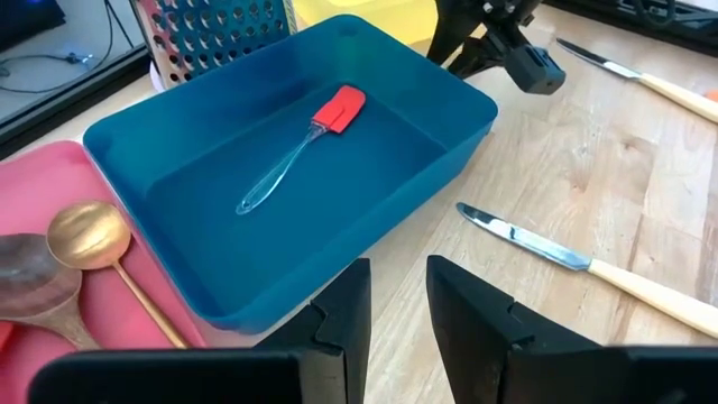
<question>Which way, and how far, should the hand shift sideways to be centered on the red spatula seen at (334,116)?</question>
<answer>left 3.7 cm</answer>
<question>is the pale-handled knife seen at (684,308) left of the jaws</question>
<answer>nope</answer>
<question>Lateral offset direction of the pink tray seen at (51,180) relative to the TCP: left or right?</question>
<answer>left</answer>
<question>the blue tray seen at (183,150) less than 52 cm from the end effector fingertips</question>
<answer>yep</answer>
<question>Does the TCP fall short of the pale-handled knife seen at (684,308) after 20 cm along its heading?</question>
<answer>nope</answer>
<question>I need the approach-axis distance from the fingertips to the pink tray seen at (51,180).</question>
<answer>14.2 cm</answer>
